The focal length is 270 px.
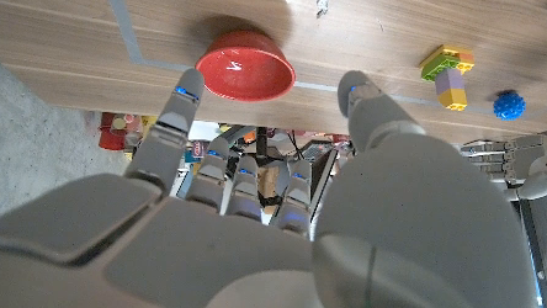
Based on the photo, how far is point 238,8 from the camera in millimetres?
395

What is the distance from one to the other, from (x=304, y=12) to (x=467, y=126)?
2.380 feet

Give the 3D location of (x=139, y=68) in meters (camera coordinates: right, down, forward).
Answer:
(-0.247, -0.149, 0.540)

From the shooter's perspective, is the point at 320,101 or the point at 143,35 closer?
the point at 143,35

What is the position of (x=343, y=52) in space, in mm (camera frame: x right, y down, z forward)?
(128, -170, 484)

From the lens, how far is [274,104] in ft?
2.216

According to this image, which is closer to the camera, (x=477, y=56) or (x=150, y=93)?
(x=477, y=56)

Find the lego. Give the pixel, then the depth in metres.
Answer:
[445,75], 0.470 metres

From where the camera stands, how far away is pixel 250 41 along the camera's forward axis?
1.333ft

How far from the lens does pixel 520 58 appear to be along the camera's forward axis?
1.607 feet

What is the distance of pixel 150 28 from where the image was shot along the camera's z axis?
44.0 cm

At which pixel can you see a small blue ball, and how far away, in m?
(509,105), 0.595 m

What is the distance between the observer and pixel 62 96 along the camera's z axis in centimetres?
64.9

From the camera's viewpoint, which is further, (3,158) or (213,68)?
(3,158)

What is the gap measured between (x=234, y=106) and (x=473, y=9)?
50.7cm

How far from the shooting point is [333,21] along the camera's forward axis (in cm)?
41.5

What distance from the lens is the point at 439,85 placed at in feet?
1.581

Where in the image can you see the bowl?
[245, 67]

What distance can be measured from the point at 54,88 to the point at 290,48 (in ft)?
1.646

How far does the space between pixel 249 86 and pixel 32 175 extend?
538 millimetres
